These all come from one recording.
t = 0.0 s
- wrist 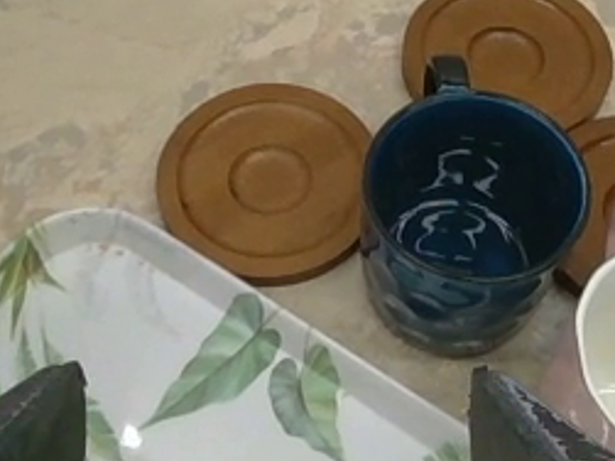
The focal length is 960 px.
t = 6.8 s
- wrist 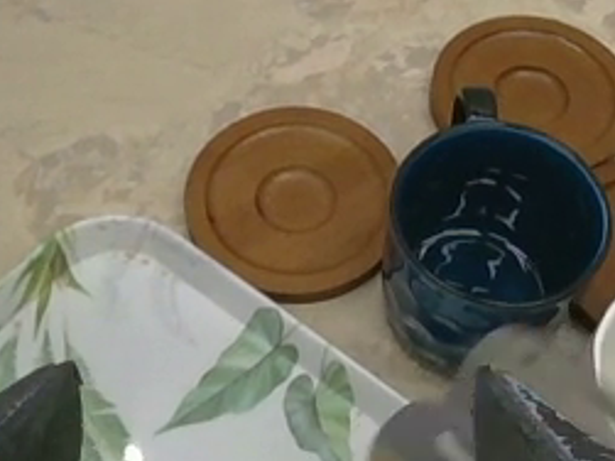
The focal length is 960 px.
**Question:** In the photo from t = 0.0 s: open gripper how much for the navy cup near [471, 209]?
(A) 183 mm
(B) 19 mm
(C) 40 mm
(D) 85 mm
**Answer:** D

